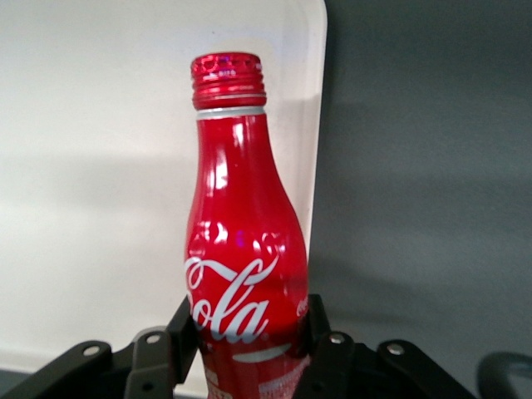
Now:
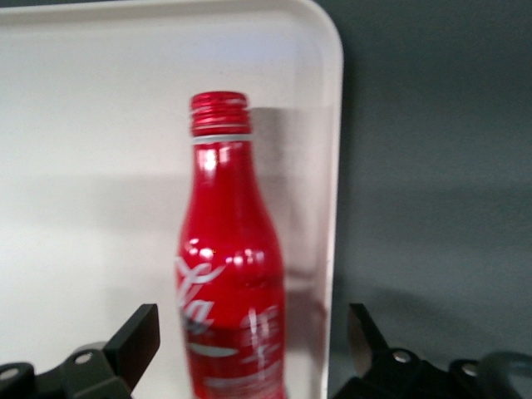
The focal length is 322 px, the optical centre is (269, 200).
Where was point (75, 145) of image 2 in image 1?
[70, 102]
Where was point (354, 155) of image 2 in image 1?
[335, 113]
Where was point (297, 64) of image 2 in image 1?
[284, 27]
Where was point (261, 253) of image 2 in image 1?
moved
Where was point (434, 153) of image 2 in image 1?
[406, 112]
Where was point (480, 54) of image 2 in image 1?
[449, 22]
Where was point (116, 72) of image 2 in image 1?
[110, 31]
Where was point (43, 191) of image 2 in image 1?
[39, 147]
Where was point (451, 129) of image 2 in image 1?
[422, 90]
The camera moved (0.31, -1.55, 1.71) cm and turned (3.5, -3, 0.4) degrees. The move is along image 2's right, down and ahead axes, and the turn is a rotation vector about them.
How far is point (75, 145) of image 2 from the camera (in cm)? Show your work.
In image 1: (70, 102)
Lens distortion: small
With the camera's turn undone = (70, 102) rotated by (-3.5, 3, -0.4) degrees = (95, 127)
Shift in x = 95 − 75 = 20 px
Pixels from centre = 95 − 269 = -174 px
Depth = (focal length × move right − pixels from centre × move ahead) / shift = (322 × 0.31 − (-174) × 1.71) / 20 = (99.82 − (-297.54)) / 20 = 397.36 / 20 = 19.9 cm
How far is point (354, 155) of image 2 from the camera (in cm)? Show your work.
In image 1: (335, 113)
Lens distortion: small
With the camera's turn undone = (335, 113) rotated by (-3.5, 3, -0.4) degrees = (351, 132)
Shift in y = 132 − 155 = -23 px
Pixels from centre = 132 − 200 = -68 px
Depth = (focal length × move down − pixels from centre × move ahead) / shift = (322 × (-1.55) − (-68) × 1.71) / (-23) = (-499.1 − (-116.28)) / (-23) = -382.82 / (-23) = 16.6 cm
